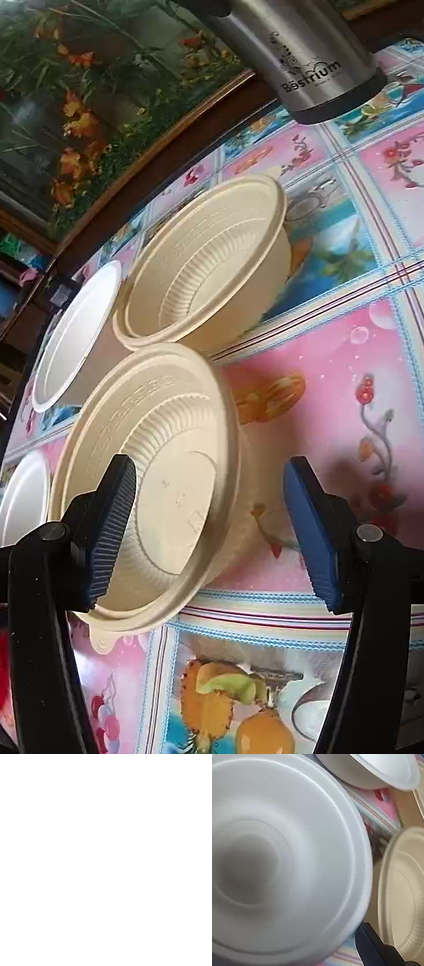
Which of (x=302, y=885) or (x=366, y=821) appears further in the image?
(x=366, y=821)

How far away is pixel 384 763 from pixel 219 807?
0.202m

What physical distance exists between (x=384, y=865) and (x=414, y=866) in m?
0.097

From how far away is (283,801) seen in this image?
0.122 metres

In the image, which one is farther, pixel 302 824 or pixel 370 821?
pixel 370 821

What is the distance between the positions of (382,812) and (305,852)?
0.451 ft

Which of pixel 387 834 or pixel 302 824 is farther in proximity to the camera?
pixel 387 834

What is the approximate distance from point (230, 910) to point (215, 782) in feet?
0.233

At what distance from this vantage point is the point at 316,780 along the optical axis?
0.377ft

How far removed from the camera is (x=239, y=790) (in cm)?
10.9

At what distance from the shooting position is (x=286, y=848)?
0.128m

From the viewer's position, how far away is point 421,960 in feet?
0.572

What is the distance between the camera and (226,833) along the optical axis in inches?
4.45

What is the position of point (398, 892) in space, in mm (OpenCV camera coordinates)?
(88, 34, 209)

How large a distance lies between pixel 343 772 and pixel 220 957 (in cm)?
17.4

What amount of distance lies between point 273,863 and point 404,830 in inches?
4.23

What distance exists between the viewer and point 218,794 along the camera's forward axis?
10.3 centimetres

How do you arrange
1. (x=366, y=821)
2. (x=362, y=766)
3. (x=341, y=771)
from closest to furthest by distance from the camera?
(x=362, y=766)
(x=341, y=771)
(x=366, y=821)

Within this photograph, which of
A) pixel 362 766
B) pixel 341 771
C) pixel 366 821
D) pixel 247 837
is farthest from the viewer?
pixel 366 821

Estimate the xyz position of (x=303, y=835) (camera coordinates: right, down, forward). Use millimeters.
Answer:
(-9, -15, 129)

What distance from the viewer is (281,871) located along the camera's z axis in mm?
124

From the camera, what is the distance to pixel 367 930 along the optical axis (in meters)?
0.102

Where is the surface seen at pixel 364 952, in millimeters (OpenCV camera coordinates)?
(26, 48, 98)
